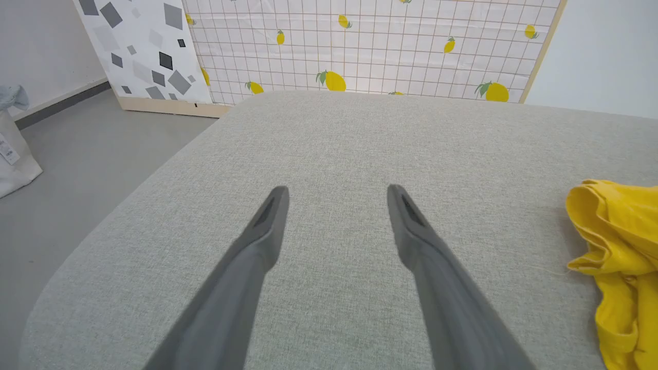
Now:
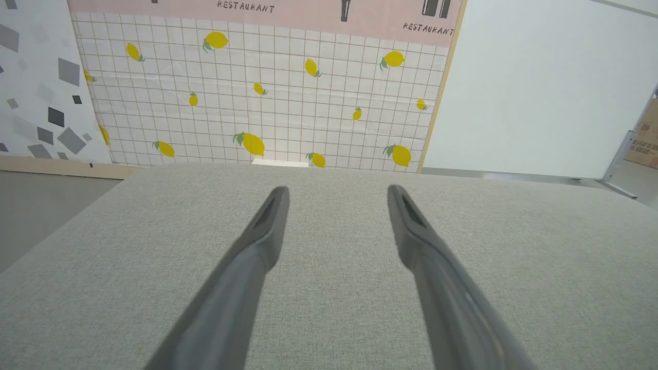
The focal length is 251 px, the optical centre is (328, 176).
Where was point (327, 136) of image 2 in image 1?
[412, 73]
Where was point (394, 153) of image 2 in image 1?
[488, 92]
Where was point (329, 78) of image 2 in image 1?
[421, 4]
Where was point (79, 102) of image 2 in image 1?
[183, 45]
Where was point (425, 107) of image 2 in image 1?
[536, 35]
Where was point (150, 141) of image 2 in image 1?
[243, 81]
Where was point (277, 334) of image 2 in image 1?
hidden
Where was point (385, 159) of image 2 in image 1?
[477, 99]
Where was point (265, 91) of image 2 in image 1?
[350, 24]
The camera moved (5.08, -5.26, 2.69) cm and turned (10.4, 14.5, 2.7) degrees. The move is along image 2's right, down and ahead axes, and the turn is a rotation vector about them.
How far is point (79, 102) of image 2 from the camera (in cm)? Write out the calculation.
Same point in image 1: (183, 45)
Lens distortion: too large to triangulate
Depth ~ 83.9 cm
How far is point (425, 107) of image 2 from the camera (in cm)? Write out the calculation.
Same point in image 1: (536, 35)
Lens distortion: too large to triangulate
Depth ~ 92.3 cm
